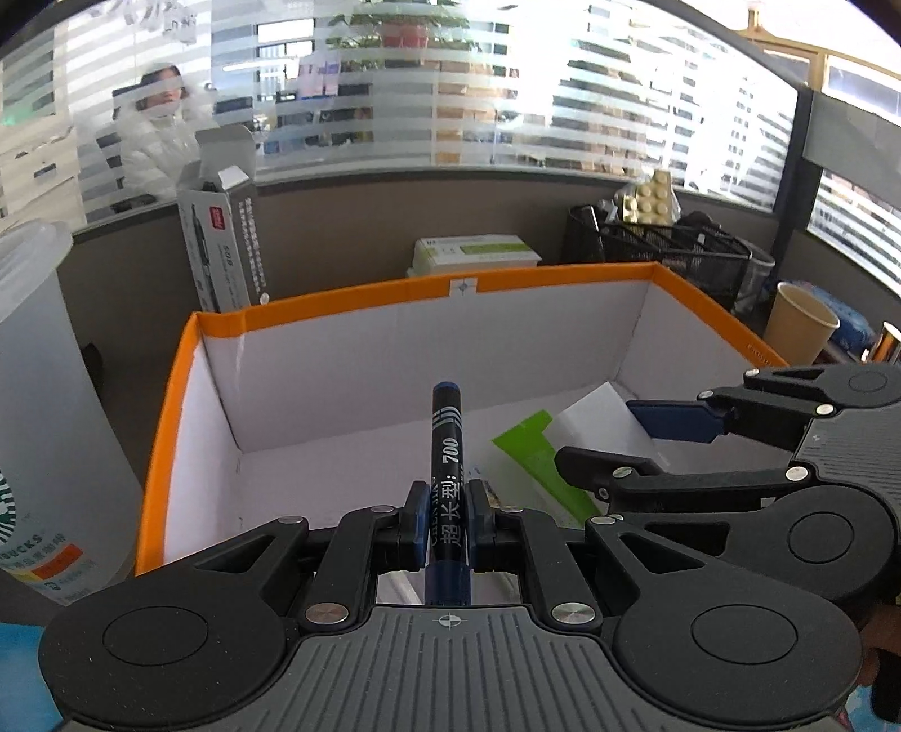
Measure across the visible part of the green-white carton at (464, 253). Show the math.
Actual span ≈ 10.1 cm
Edges: (413, 258), (531, 248)
Span in the image = √((531 − 413)² + (258 − 248)²) = 118 px
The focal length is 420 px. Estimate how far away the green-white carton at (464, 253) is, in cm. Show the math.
Depth = focal length × actual span / span in the image = 420 × 10.1 / 118 = 35.9 cm
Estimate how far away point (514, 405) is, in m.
0.29
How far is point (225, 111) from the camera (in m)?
0.23
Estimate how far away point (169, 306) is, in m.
0.30
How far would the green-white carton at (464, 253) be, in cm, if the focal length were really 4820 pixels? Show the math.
Depth = focal length × actual span / span in the image = 4820 × 10.1 / 118 = 412.6 cm
